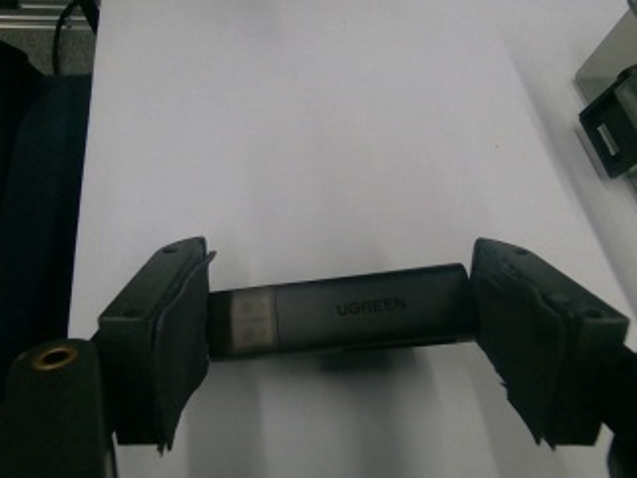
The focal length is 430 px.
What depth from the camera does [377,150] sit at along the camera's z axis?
14.8 cm

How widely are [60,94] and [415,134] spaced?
198 millimetres

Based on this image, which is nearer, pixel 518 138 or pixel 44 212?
pixel 518 138

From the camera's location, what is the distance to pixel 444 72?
169 mm

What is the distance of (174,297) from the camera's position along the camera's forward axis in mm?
68

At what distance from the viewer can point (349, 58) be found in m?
0.165

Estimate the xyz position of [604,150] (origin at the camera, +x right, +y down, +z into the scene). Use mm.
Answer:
(99, -31, 154)

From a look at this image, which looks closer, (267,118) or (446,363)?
(446,363)

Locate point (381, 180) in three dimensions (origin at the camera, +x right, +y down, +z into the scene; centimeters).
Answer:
(2.0, -1.9, 14.3)

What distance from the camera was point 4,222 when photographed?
18.3 centimetres

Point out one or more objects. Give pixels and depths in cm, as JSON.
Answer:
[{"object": "grey USB adapter", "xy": [343, 317], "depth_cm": 8.7}, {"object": "white table", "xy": [319, 150], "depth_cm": 14.5}]

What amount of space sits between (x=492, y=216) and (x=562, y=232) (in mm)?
24

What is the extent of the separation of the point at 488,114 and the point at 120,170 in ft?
0.429

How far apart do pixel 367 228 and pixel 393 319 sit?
0.051 metres

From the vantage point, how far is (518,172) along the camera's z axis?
0.152 meters

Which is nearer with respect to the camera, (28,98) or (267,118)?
(267,118)

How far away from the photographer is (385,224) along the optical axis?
0.136 metres

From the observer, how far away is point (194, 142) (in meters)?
0.139
